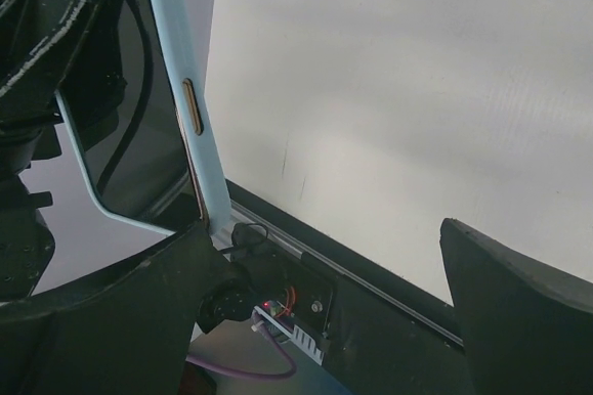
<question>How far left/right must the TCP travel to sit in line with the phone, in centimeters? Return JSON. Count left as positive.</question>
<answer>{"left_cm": 7.1}</answer>
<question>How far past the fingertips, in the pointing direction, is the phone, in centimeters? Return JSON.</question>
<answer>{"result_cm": 2.8}</answer>
